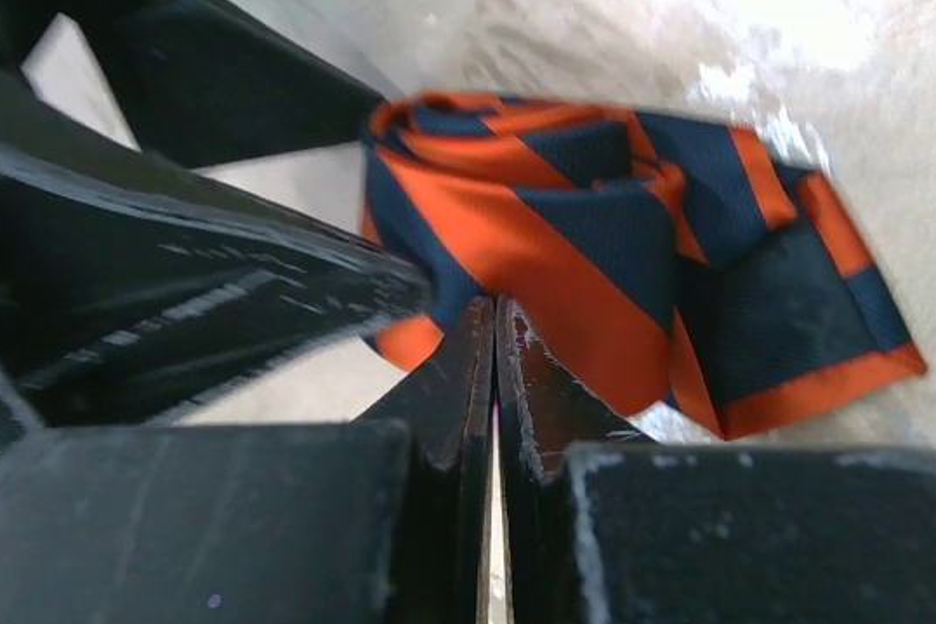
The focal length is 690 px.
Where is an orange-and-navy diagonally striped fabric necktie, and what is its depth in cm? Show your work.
Location: (693, 272)
Opposite edges: (365, 214), (899, 313)
Span in the image = sqrt((899 - 365)**2 + (313 - 214)**2) = 543 px
Actual span ~ 12.4 cm
Depth = focal length * actual span / span in the image = 690 * 12.4 / 543 = 15.8 cm
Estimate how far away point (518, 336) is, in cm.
12.0
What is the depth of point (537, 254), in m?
0.14
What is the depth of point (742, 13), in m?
0.17
